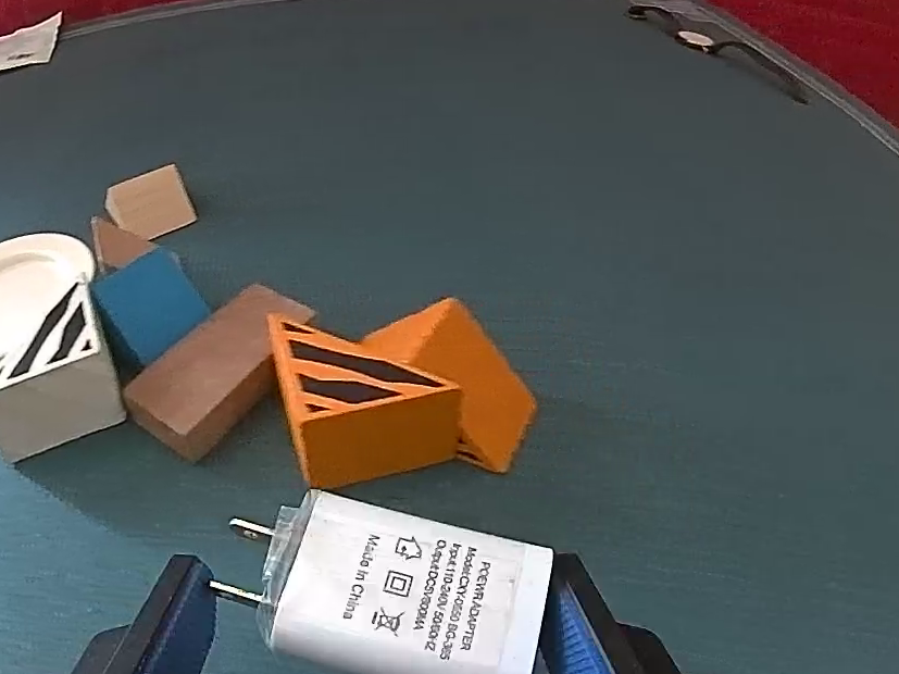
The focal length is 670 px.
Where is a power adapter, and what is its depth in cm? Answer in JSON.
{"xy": [402, 612], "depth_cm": 10.1}
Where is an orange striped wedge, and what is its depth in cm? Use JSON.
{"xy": [364, 407], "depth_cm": 15.9}
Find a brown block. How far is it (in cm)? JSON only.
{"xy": [214, 377], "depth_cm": 18.6}
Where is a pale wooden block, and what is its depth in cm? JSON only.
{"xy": [152, 203], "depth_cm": 25.6}
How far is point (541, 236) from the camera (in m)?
0.256
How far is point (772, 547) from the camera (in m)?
0.161
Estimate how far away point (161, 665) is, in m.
0.089
